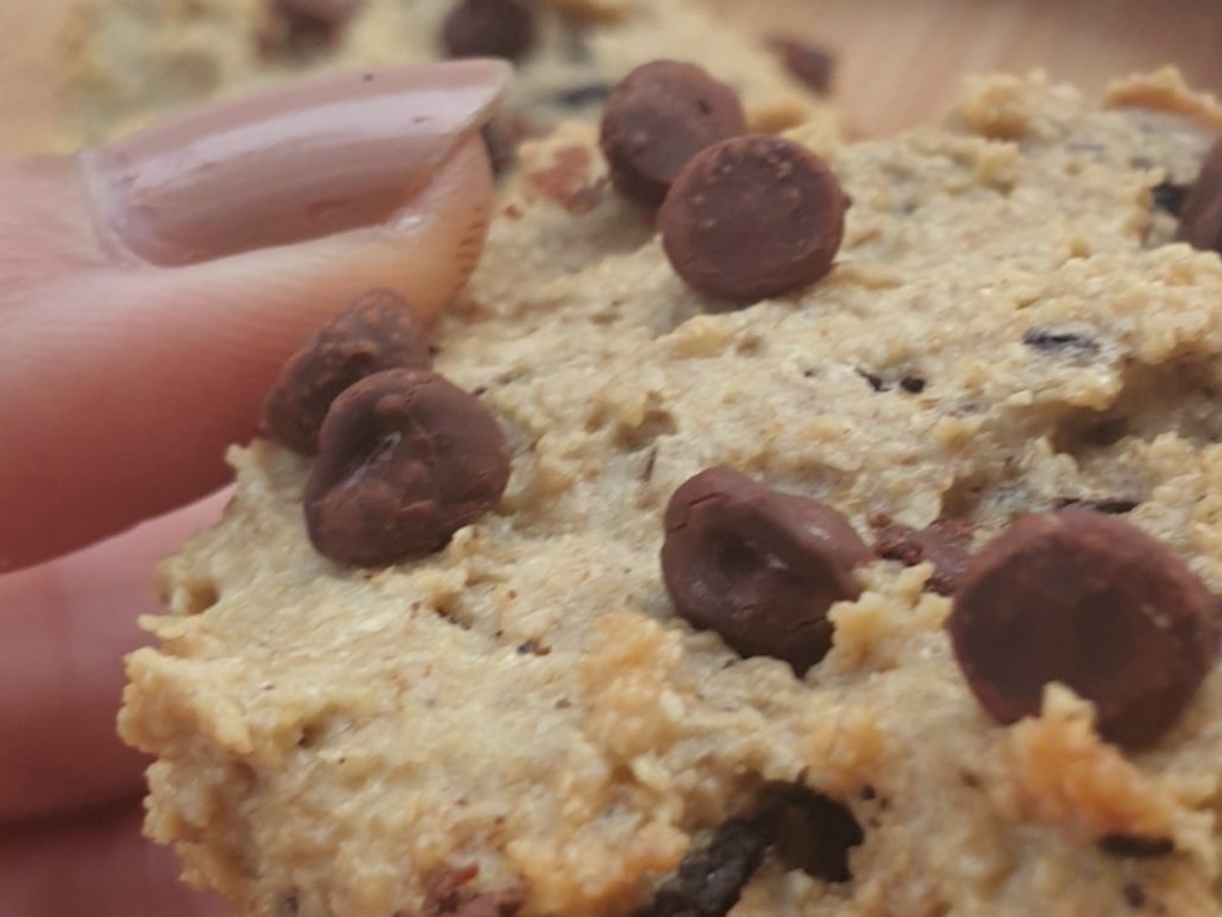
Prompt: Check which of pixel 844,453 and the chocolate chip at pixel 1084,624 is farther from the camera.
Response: My answer is pixel 844,453.

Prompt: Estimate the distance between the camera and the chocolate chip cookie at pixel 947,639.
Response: Its depth is about 5.3 inches.

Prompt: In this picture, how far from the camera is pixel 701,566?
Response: Close to 5.5 inches.

